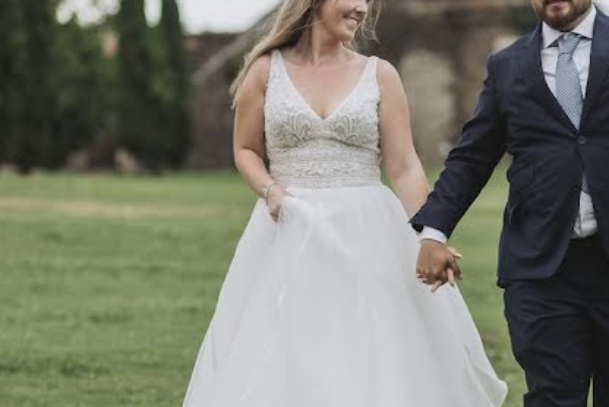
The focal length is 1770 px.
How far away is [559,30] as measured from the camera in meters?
6.48

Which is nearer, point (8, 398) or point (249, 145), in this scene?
point (249, 145)

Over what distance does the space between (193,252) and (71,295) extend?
389 centimetres

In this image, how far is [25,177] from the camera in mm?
32472

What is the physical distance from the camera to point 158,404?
11078 mm

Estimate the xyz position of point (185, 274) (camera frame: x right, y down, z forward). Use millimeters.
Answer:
(-1176, 702, 17632)

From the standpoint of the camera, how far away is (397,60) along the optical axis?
219 feet

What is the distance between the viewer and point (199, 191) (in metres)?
33.7

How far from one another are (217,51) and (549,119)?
233 feet

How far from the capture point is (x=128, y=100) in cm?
4614

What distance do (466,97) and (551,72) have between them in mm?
56781

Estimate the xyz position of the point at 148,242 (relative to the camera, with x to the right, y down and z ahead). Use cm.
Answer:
(-176, 44, 2022)

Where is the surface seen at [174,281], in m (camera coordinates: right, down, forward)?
(-1.24, 0.75, 17.07)

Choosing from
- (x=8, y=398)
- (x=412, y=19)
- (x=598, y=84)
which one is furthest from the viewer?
(x=412, y=19)

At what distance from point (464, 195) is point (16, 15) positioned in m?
29.8

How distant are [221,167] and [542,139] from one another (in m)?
58.3

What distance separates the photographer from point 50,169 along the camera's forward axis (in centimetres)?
3996

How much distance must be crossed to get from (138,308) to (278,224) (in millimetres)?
8330

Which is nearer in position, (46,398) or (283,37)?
(283,37)

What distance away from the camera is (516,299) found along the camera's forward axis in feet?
21.2

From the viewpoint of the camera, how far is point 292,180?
7056mm

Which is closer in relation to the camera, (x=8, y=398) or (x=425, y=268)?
(x=425, y=268)

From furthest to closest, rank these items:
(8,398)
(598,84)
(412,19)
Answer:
(412,19)
(8,398)
(598,84)
